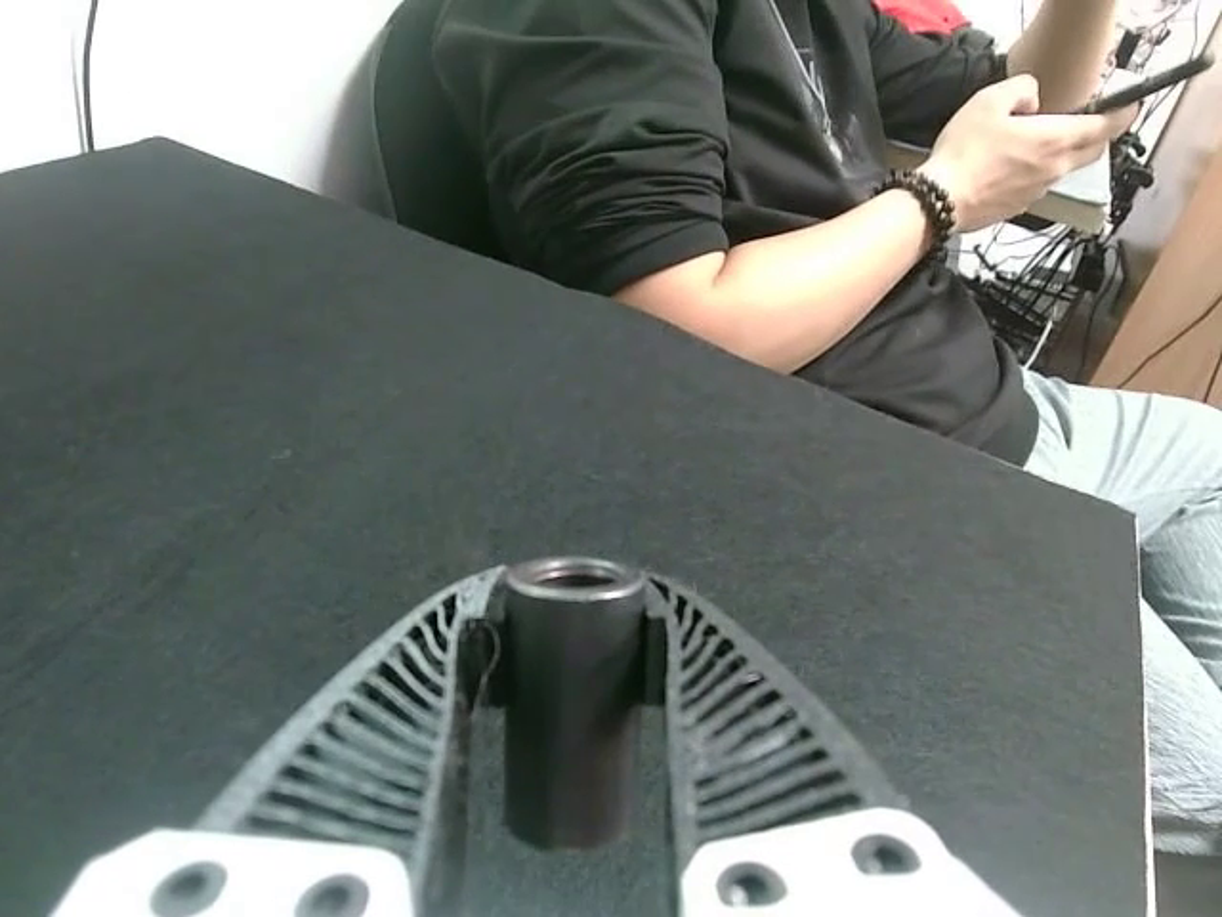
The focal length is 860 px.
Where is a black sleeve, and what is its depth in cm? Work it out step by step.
Position in the image: (569, 686)
Opposite edges: (500, 701), (641, 705)
Size in the image = √((641 − 500)² + (705 − 701)²) = 141 px
Real size ≈ 2.0 cm
Depth = focal length × real size ÷ size in the image = 860 × 2.0 ÷ 141 = 12.2 cm
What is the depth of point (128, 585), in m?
0.265
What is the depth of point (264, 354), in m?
0.379
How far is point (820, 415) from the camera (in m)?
0.404
